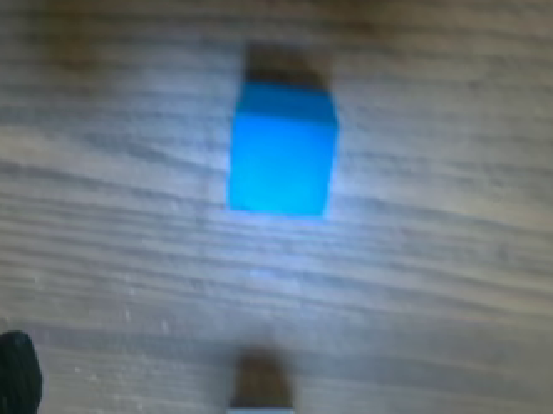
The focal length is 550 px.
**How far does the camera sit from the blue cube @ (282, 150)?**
13.9 cm

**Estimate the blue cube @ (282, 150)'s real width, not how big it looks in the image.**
2.6 cm

